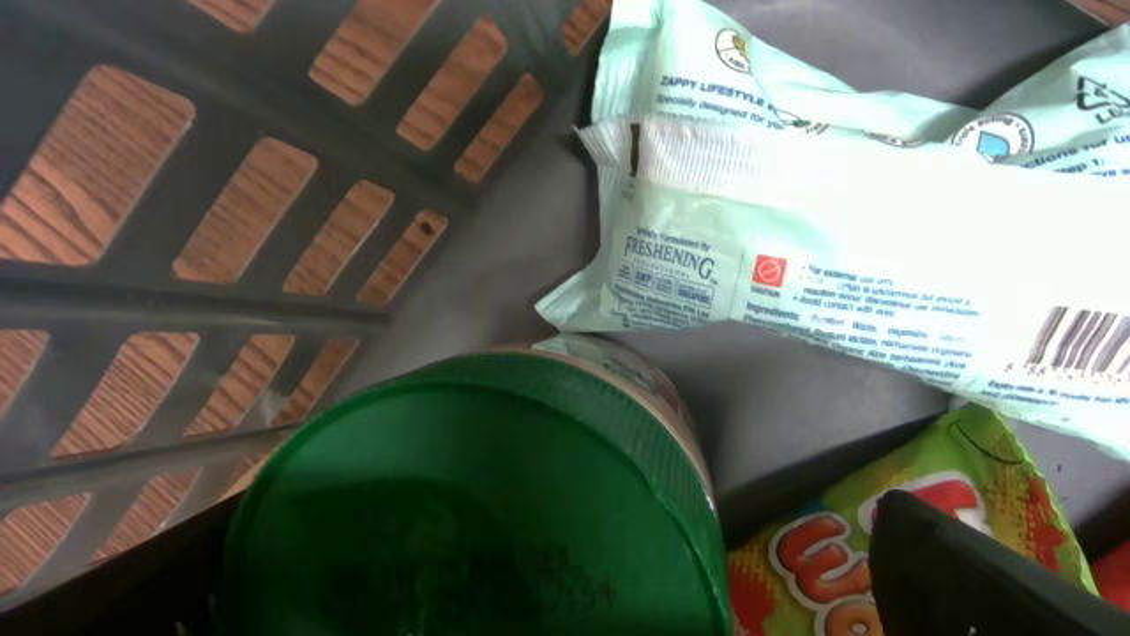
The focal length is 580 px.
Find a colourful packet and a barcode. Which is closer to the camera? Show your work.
Colourful packet: pixel (963, 467), depth ≈ 11.1 cm
Barcode: pixel (1081, 338), depth ≈ 9.1 cm
Compare the depths: 9.1 < 11.1
Closer: barcode
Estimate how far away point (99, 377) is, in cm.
8.6
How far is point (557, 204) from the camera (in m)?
0.14
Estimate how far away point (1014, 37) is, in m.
0.11
